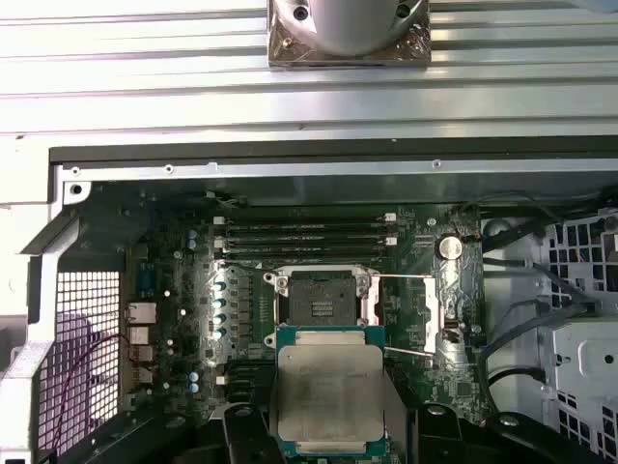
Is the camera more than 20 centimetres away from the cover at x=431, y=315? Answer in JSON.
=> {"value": true}
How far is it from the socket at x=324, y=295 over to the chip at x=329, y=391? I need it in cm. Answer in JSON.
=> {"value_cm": 17.9}
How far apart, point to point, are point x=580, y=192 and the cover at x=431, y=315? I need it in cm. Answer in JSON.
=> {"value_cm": 16.2}
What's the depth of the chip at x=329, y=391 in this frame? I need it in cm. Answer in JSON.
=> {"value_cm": 15.7}
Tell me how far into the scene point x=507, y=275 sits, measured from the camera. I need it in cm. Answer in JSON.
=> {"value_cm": 35.1}
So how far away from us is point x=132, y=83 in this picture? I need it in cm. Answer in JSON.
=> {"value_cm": 37.6}
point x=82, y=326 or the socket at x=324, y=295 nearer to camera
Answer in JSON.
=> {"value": "point x=82, y=326"}
